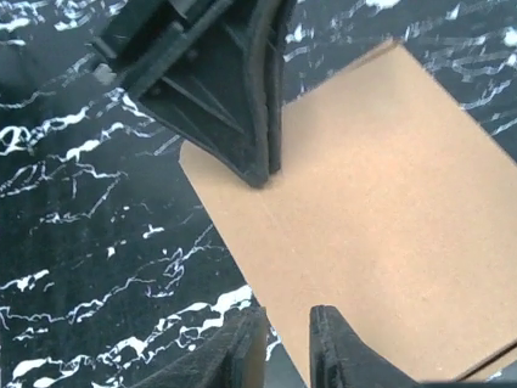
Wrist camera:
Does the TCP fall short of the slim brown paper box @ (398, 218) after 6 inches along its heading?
No
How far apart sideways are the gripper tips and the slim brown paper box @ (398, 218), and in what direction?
It's 5.9 centimeters right.
